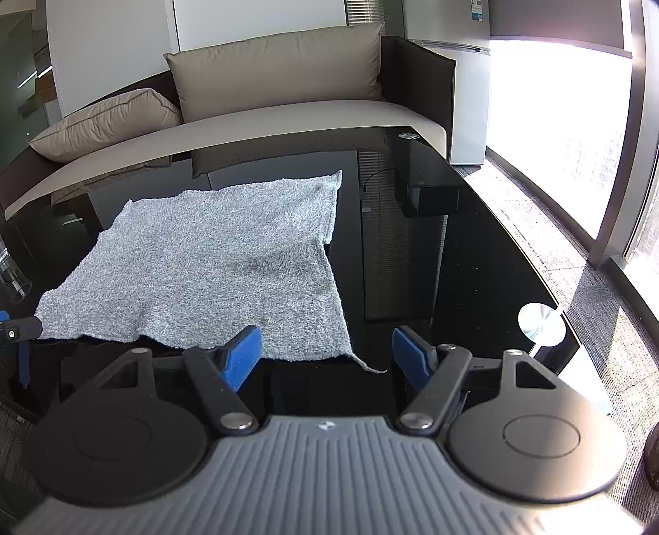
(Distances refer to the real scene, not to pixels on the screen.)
What's the spatial distance between pixel (141, 96) and pixel (317, 265)? Answer in a sentence.
Measured in 3D, the distance from pixel (141, 96) to pixel (317, 265) is 133 centimeters.
So how far away from us is pixel (245, 228) in this picture? Answer in a sentence.
From the viewpoint of this photo, pixel (245, 228) is 28 centimeters away.
Which one is closer to the lens, pixel (177, 246) or pixel (141, 96), in this image? Answer in a sentence.
The nearer to the camera, of pixel (177, 246) and pixel (141, 96), is pixel (177, 246).
how far is it pixel (243, 76) to pixel (419, 402)
Tell me briefly.
The straight-line distance between pixel (243, 76) and pixel (419, 402) is 135 centimeters.
need distance pixel (245, 228) to pixel (241, 110)
Answer in a sentence.
The vector from pixel (245, 228) to pixel (241, 110) has a length of 113 centimeters.
Does pixel (243, 76) appear closer to the camera than pixel (419, 402) in this picture? Answer yes or no.
no
What is the distance between the camera and pixel (317, 265)? Tell me briefly.
Along the camera's viewing axis, pixel (317, 265) is 22 centimeters out.
Is pixel (241, 110) out past 60 centimeters from the camera? Answer yes or no.
yes
